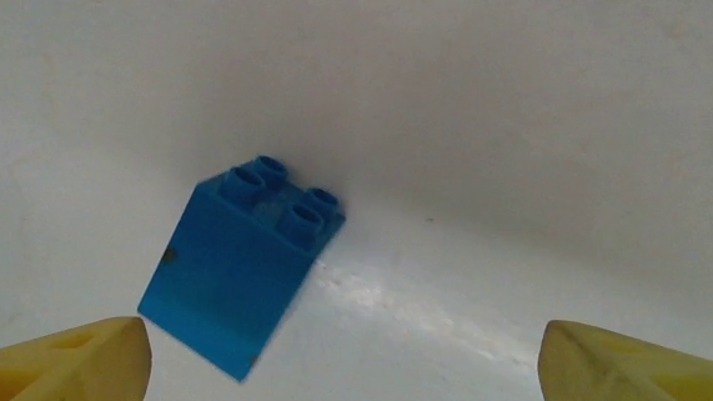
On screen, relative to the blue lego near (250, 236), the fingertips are lower.
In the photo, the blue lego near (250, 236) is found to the left of the gripper.
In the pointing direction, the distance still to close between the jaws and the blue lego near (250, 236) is 2.0 centimetres.
